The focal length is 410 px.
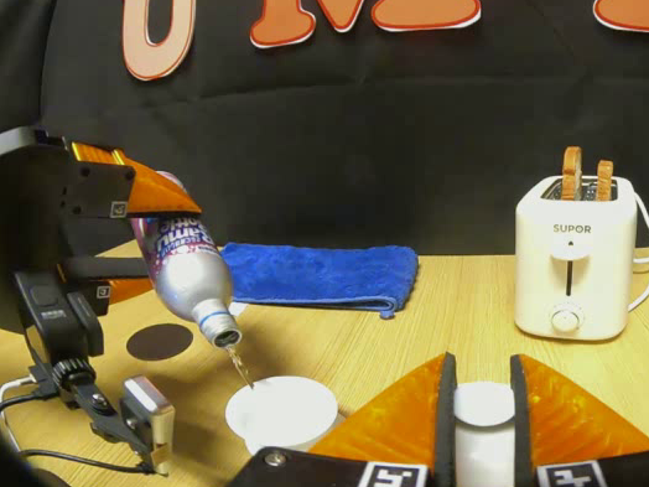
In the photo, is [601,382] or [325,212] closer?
[601,382]

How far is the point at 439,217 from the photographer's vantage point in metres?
0.592

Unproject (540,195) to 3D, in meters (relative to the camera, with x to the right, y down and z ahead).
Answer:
(0.227, -0.055, 0.369)

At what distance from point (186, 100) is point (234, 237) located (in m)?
0.305

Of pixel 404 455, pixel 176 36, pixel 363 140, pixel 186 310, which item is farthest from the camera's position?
pixel 176 36

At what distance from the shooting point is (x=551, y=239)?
0.307m

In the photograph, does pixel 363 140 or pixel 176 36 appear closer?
pixel 363 140

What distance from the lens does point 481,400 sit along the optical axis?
0.387 ft

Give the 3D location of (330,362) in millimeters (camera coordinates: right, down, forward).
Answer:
(-3, 138, 398)

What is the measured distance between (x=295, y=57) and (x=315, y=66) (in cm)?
4.0

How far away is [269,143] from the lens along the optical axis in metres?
0.648

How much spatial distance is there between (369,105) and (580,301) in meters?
0.416

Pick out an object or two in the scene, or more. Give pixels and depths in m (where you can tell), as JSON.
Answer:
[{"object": "white teacup lid", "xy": [484, 441]}, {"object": "coaster", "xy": [159, 341], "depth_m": 0.469}, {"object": "cream toaster", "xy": [574, 274], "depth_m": 0.304}, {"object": "bottle", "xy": [187, 274]}, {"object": "folded blue towel", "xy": [320, 276], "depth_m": 0.579}]

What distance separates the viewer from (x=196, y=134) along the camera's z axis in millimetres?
706

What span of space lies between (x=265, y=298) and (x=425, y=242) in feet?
0.898

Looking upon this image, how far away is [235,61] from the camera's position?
0.605 m

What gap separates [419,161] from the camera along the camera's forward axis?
21.94 inches

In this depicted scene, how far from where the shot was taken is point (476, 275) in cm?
54.2
